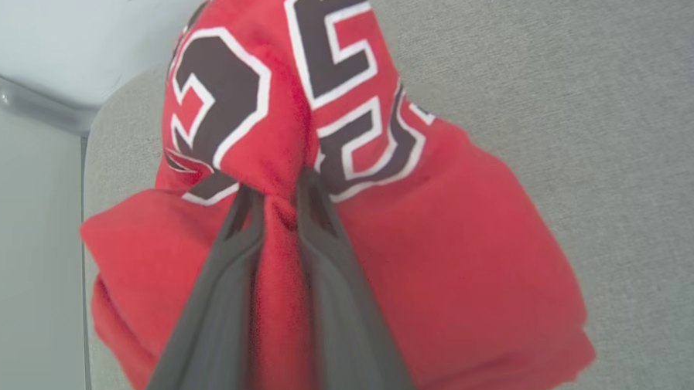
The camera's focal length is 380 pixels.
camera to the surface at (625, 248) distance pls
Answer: It's about 25.5 centimetres away.
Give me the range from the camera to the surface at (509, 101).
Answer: Around 28.2 centimetres.
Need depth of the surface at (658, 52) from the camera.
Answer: Roughly 27.4 centimetres from the viewpoint.
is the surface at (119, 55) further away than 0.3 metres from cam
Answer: Yes.
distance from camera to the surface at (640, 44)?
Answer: It's about 27.7 centimetres away.
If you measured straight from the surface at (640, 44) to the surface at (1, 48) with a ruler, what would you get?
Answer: Around 73.7 centimetres, point to point.
